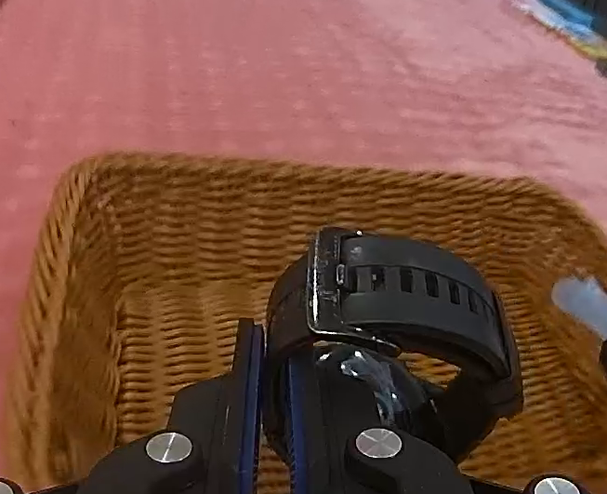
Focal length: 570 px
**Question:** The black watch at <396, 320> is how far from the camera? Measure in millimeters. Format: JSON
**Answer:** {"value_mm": 101}

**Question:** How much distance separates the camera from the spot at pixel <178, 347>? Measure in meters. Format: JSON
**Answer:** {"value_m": 0.249}

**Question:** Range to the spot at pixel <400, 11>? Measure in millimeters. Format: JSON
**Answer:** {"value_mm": 806}

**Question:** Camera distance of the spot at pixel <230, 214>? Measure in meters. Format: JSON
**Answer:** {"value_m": 0.280}

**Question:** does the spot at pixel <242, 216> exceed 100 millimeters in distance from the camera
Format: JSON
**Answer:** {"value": true}

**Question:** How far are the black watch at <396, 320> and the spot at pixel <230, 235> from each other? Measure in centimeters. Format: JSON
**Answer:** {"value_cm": 19.1}

